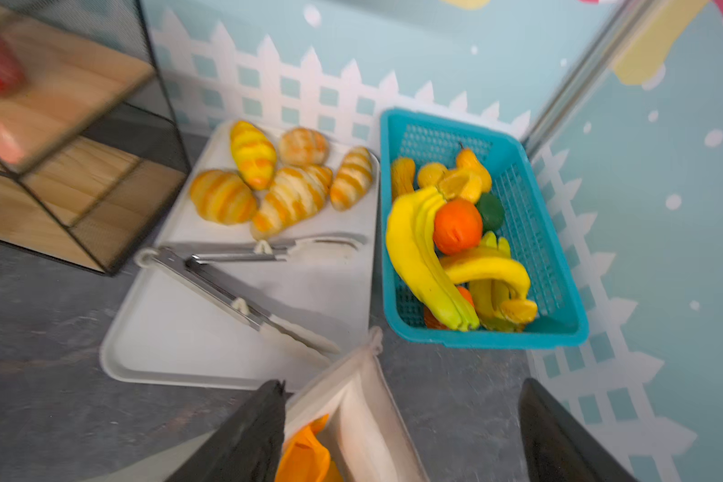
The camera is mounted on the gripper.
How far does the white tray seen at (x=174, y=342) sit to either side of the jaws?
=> 24.3 cm to the left
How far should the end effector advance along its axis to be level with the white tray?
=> 18.3 cm
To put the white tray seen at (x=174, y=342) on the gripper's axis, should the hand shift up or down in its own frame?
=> down
